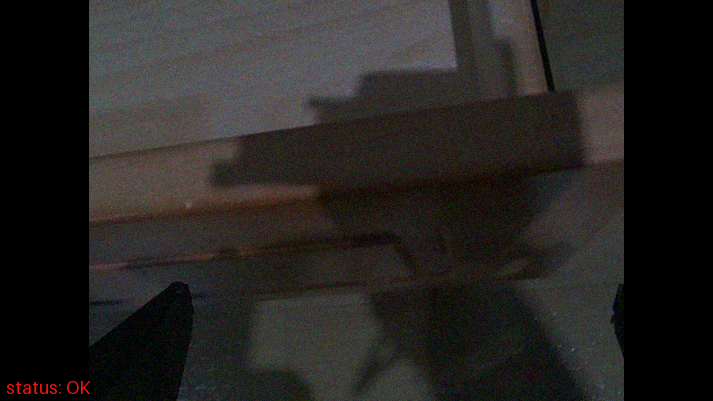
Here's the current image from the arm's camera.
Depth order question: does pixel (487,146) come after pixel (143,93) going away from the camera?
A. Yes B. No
B
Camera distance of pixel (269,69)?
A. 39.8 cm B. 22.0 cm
B
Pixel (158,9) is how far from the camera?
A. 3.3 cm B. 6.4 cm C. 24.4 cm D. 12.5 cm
C
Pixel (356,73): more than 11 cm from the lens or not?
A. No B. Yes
B
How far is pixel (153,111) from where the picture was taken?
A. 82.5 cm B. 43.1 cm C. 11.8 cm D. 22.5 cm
D
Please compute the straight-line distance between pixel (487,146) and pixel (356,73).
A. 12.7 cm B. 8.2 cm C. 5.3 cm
A
